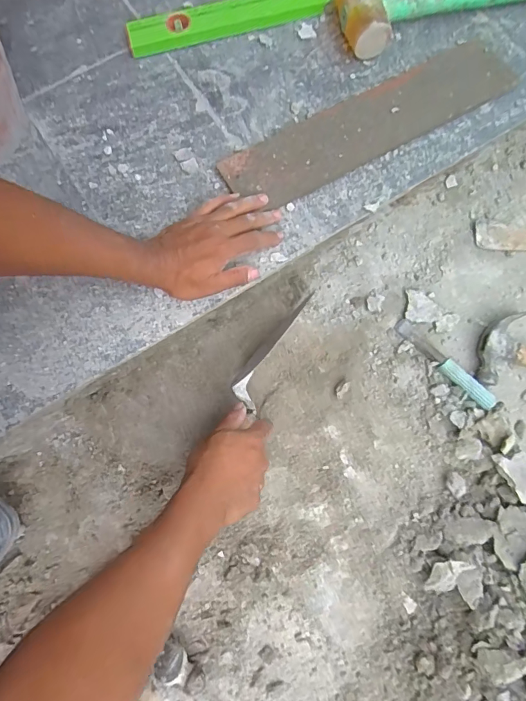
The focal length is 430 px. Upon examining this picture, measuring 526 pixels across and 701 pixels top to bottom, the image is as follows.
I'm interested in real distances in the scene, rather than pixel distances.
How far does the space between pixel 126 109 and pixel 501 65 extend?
0.50m

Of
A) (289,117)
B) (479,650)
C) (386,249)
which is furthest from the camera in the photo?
(386,249)

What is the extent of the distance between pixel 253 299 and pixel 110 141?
0.28 m

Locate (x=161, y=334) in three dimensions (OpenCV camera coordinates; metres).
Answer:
(-0.114, -0.018, 0.479)

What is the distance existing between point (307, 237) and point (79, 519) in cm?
43.3

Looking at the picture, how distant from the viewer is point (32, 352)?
47.0 cm

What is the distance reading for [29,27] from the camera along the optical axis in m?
0.61

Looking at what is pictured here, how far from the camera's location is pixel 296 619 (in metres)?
0.49

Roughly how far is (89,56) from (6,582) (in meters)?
0.69

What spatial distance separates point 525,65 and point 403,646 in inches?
29.35

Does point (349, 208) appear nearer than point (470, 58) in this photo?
Yes

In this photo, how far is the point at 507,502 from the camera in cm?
53.2

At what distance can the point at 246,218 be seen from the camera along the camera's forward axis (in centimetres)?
48.3

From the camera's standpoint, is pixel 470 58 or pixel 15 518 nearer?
pixel 15 518

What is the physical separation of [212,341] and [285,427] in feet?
0.49

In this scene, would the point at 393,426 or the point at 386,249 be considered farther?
the point at 386,249

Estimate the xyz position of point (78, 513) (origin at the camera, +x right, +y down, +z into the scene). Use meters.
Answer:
(-0.223, 0.197, 0.513)

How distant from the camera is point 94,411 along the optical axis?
0.54m

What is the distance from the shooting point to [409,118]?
54.5 cm

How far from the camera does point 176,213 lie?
515 mm

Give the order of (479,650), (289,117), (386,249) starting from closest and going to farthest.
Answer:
(479,650), (289,117), (386,249)

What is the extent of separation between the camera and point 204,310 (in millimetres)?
489

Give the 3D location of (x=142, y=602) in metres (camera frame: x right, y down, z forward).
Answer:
(-0.085, 0.177, 0.302)
